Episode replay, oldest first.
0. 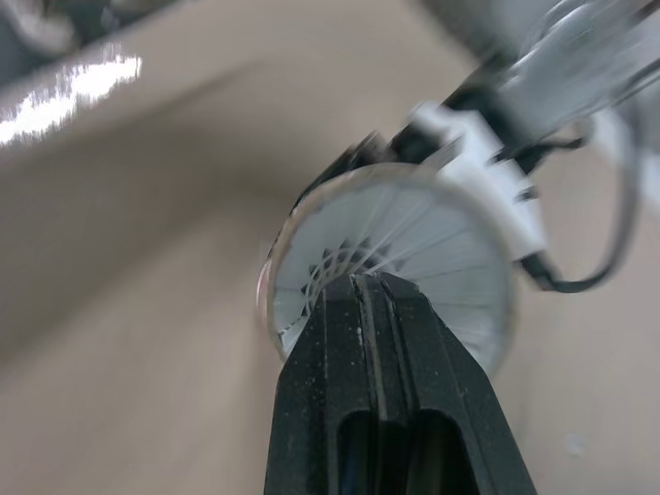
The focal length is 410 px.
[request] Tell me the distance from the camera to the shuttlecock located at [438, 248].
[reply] 4.5in from the camera.
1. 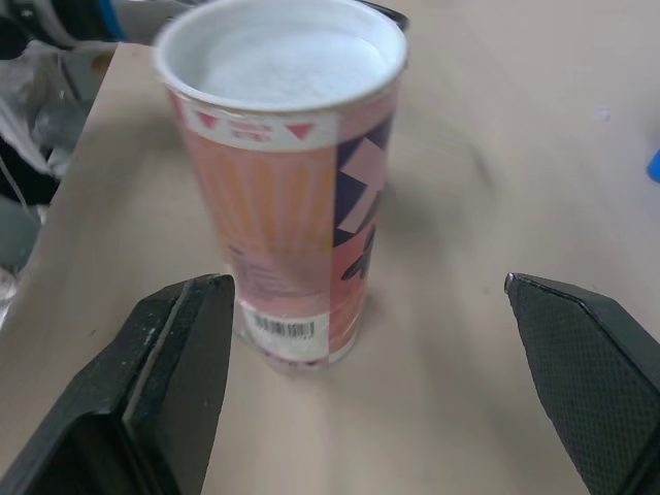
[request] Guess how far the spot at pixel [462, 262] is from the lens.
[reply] I'd say 9.6in.
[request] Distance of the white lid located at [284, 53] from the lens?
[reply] The depth is 4.7in.
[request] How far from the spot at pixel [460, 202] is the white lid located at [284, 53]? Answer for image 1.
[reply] Around 7.4in.
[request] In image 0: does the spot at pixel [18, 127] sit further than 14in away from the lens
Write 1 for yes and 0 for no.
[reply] 0
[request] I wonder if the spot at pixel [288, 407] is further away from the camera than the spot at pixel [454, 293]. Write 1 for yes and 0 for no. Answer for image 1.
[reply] 0
